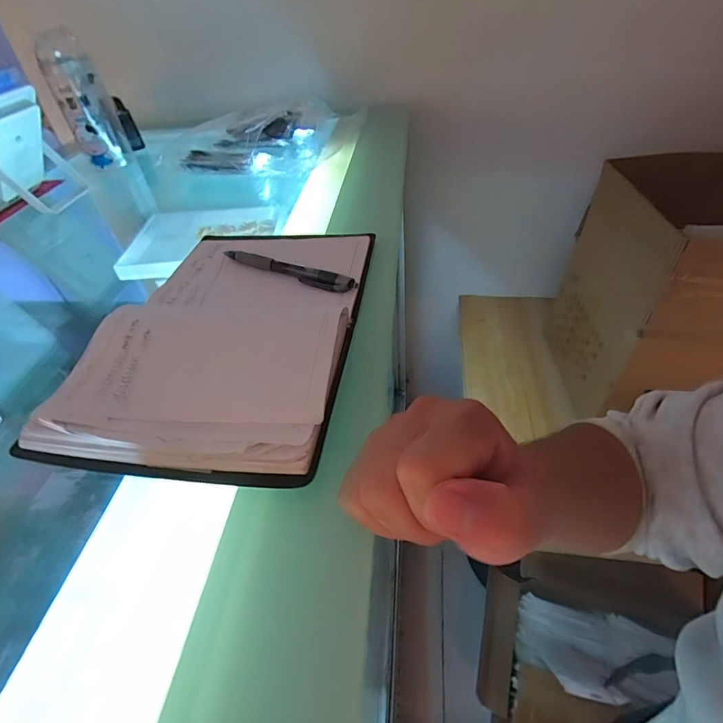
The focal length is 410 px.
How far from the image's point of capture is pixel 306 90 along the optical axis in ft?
2.503

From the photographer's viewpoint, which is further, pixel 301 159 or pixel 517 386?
pixel 517 386

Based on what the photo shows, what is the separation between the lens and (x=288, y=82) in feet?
2.452

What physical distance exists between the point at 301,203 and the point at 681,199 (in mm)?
682

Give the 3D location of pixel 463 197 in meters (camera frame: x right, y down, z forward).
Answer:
(0.246, -0.396, 0.990)

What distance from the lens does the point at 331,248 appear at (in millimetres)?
386

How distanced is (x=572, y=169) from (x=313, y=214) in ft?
2.005

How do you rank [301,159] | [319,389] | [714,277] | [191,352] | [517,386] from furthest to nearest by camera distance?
[517,386] → [301,159] → [714,277] → [191,352] → [319,389]

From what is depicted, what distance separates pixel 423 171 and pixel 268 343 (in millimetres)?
818

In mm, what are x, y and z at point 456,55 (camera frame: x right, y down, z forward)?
(136, -440, 585)

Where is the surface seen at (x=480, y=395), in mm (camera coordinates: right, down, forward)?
(236, 66, 819)

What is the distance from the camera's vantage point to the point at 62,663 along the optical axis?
475mm

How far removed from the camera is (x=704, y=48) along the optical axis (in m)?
0.647

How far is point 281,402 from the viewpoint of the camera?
0.236 meters

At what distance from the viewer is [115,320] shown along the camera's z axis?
292 millimetres

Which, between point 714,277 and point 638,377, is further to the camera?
point 638,377

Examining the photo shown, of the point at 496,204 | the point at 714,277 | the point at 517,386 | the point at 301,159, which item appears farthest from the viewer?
the point at 496,204

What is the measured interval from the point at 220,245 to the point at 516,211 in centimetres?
85.8

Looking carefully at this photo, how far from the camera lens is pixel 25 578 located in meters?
0.863

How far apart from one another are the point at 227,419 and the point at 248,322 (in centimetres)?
7.5

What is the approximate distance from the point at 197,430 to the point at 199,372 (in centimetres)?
4.4

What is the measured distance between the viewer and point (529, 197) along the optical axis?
0.988 metres

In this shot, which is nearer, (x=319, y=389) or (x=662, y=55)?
(x=319, y=389)
